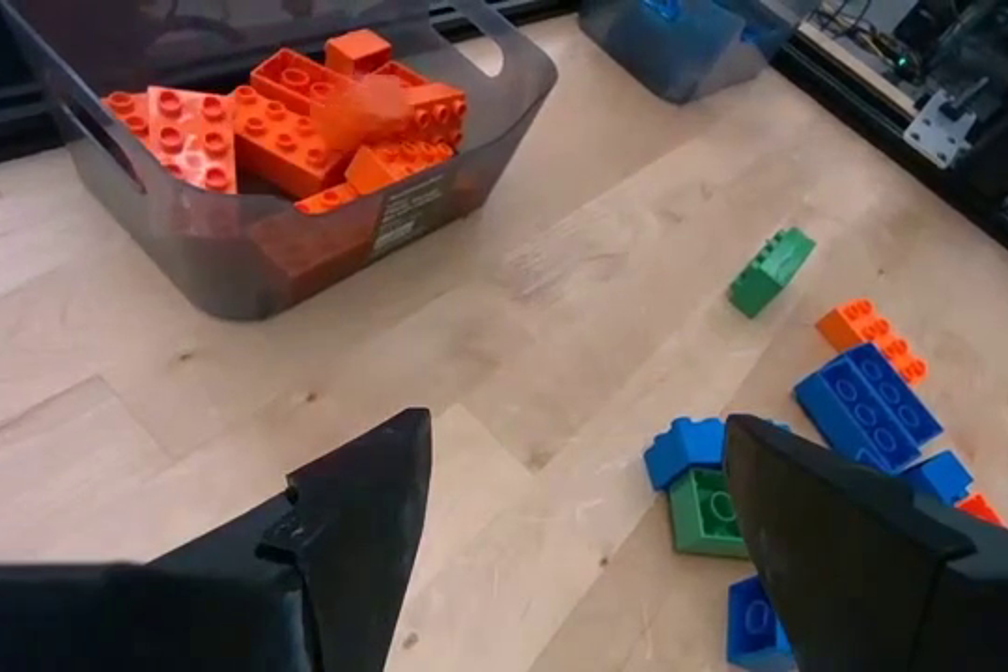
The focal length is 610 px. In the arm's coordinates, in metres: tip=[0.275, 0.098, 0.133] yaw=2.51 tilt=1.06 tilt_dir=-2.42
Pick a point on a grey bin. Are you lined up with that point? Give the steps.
Grey bin: pixel (295, 262)
Spot straight below the gripper: (413, 628)
Offset right in the image ≈ -0.069 m
Offset up in the image ≈ 0.122 m
Image right, in the arm's axes = (cos(yaw), sin(yaw)) = (cos(2.51), sin(2.51)) = (-0.807, 0.590)
Image up, in the arm's axes = (-sin(yaw), cos(yaw)) = (-0.590, -0.807)
Move = offset right × image right + offset up × image up = -0.069 × (-0.807, 0.590) + 0.122 × (-0.590, -0.807) = (-0.016, -0.139) m
New position = tip + move = (0.275, 0.098) + (-0.016, -0.139) = (0.259, -0.041) m
Distance to move = √((-0.016)² + (-0.139)²) = 0.140 m
Lined up (within 0.02 m)? 0.140 ≥ 0.02, so no
